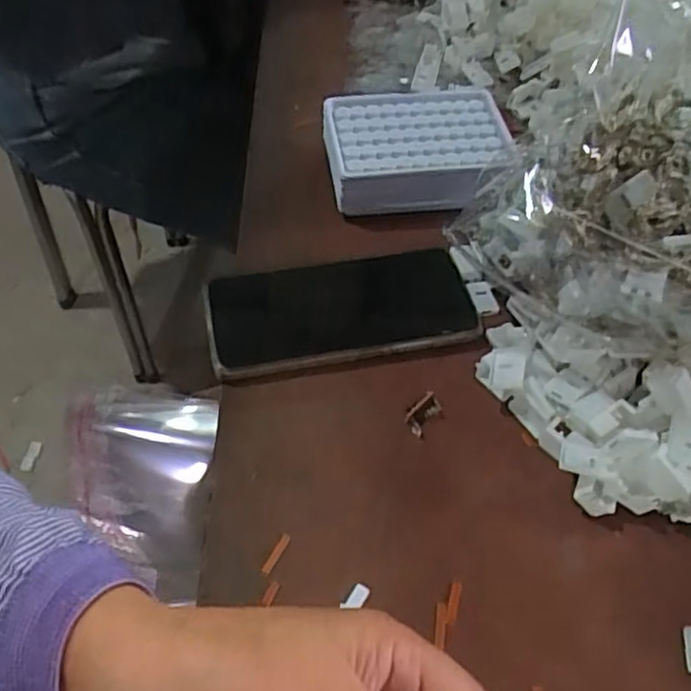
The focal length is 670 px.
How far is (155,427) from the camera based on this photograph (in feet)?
2.757

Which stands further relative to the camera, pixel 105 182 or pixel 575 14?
pixel 105 182

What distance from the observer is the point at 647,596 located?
0.331 meters

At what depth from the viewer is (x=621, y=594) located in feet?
1.084

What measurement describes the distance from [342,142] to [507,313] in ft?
0.587

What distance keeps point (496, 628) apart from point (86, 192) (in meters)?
0.784

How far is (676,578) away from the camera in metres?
0.338

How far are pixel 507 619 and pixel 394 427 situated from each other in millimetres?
114

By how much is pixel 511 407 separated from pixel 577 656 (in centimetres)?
13.8

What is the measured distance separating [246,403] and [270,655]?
0.605 feet

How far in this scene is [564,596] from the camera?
0.328m

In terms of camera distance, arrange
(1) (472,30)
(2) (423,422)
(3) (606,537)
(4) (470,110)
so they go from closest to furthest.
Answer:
(3) (606,537) → (2) (423,422) → (4) (470,110) → (1) (472,30)

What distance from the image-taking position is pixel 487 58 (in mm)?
649

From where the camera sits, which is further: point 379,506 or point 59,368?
point 59,368

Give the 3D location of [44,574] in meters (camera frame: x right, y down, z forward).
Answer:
(-0.113, 0.086, 0.252)

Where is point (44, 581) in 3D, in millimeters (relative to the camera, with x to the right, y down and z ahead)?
(-112, 88, 250)

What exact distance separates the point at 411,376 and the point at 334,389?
0.155 ft

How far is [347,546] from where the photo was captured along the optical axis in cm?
34.0

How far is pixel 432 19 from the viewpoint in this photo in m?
0.677

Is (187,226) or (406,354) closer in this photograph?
(406,354)

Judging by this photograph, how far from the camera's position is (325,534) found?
0.343m

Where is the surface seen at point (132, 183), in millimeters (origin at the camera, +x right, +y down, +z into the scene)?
(-264, -201, 833)

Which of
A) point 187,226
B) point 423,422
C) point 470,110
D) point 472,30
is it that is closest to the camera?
point 423,422
